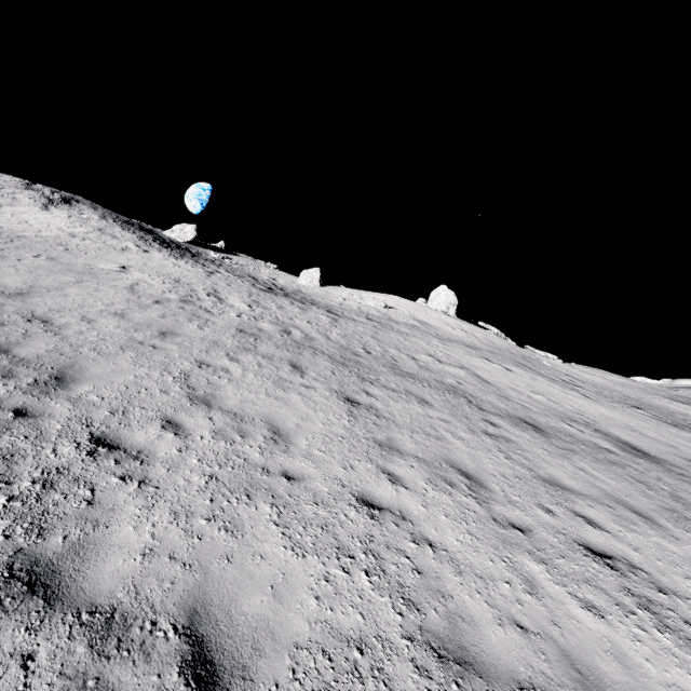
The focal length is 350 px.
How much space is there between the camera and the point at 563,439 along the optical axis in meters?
11.2

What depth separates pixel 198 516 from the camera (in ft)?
14.2

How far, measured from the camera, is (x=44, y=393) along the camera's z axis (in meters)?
5.83

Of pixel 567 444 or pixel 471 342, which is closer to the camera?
pixel 567 444

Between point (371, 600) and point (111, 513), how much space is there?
3.16 meters

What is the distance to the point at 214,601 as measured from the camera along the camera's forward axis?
339 centimetres

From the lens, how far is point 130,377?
725 centimetres

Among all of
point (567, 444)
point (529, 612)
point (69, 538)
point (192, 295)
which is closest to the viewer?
point (69, 538)

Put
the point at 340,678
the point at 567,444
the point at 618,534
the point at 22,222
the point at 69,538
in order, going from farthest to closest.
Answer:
the point at 22,222, the point at 567,444, the point at 618,534, the point at 69,538, the point at 340,678

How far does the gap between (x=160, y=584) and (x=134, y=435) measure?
108 inches

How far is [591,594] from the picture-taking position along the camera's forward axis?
4980 mm

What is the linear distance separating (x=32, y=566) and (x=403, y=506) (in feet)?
15.2

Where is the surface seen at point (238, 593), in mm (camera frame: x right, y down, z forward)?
(-1102, 2541, 3543)

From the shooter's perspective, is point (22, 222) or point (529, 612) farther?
point (22, 222)

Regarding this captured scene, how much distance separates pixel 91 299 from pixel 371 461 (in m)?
10.8

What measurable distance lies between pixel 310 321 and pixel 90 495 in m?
14.9

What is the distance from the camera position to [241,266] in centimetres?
3916

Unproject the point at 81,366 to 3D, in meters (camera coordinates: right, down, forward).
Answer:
(-5.41, 0.43, 7.08)

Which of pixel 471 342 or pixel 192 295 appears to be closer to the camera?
pixel 192 295

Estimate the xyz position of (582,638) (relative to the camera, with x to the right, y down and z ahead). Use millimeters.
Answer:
(2899, 3586, 4227)

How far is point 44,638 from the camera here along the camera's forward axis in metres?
2.74

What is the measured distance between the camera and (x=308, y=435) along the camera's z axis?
7.09 m

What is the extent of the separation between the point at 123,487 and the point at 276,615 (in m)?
2.53
